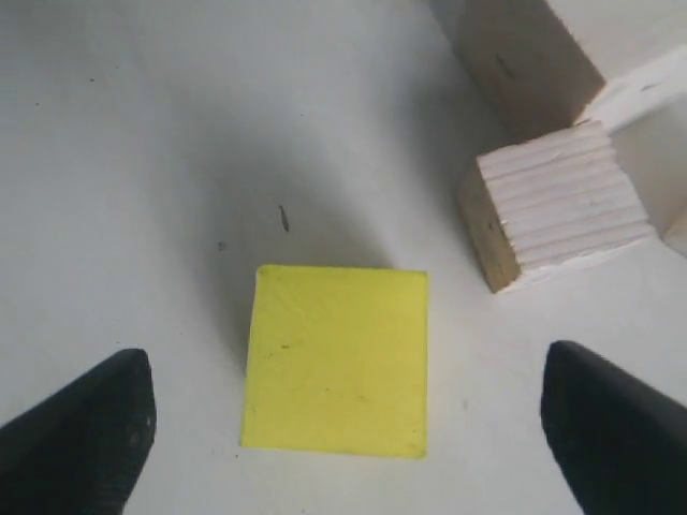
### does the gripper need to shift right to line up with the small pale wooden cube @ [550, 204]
yes

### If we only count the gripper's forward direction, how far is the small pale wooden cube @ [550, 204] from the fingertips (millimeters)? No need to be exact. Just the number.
86

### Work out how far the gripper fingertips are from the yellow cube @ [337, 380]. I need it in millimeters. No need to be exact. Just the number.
56

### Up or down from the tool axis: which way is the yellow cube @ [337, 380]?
down

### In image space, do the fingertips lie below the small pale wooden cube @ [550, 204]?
yes

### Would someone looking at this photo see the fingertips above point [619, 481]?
yes

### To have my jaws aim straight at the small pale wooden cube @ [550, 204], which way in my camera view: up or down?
up

